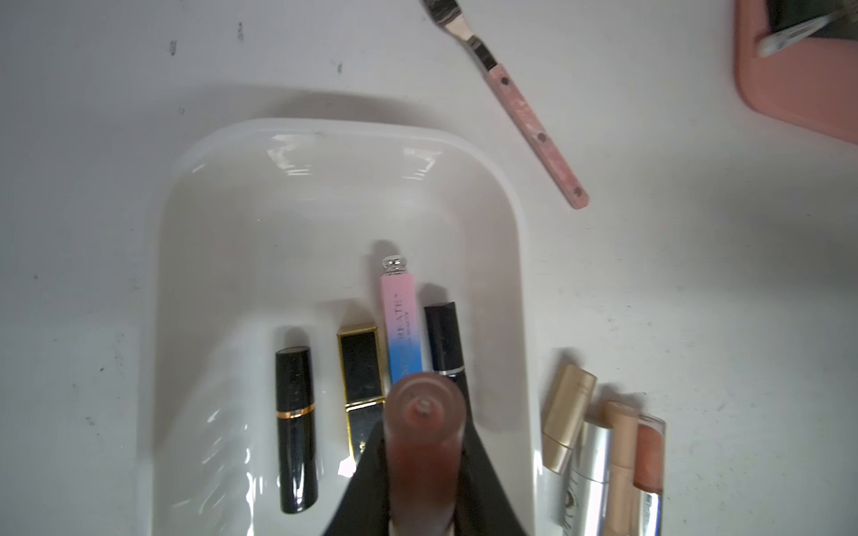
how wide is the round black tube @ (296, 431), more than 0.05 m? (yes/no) no
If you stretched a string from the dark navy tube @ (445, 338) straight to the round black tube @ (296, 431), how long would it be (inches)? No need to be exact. 4 in
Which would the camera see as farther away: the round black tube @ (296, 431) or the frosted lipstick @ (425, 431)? the round black tube
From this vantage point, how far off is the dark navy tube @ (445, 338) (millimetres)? 181 mm
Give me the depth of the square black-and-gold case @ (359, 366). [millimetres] 165 mm
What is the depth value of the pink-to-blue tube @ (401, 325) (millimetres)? 174 mm
